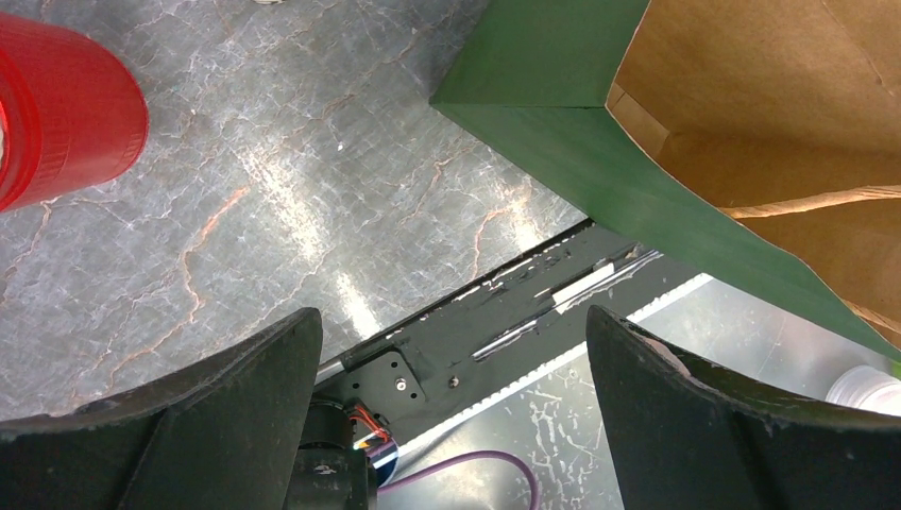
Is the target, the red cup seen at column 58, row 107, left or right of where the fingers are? left
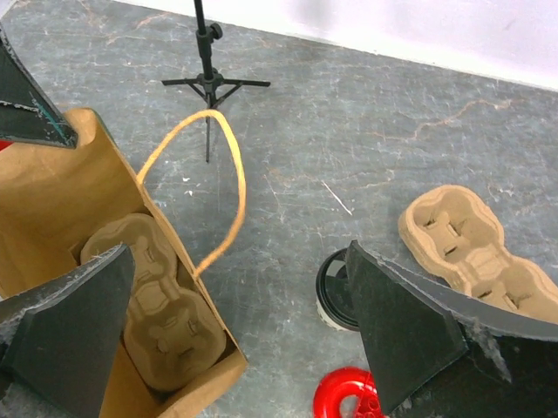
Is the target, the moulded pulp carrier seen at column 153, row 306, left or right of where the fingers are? left
